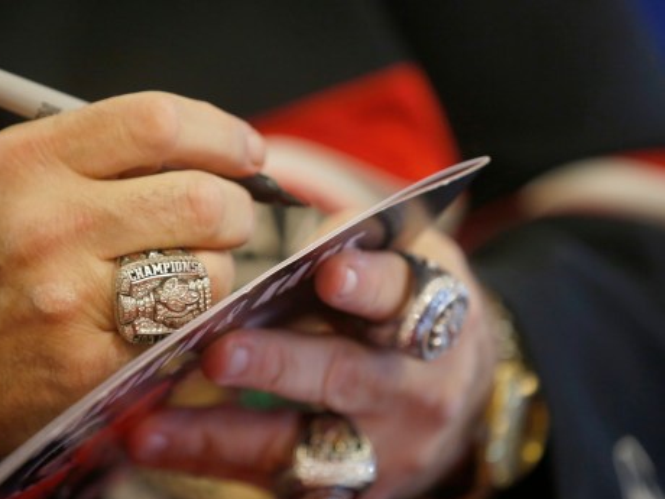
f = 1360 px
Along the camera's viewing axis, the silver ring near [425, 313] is 17.1 inches out.
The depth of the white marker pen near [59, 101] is 15.6 inches.
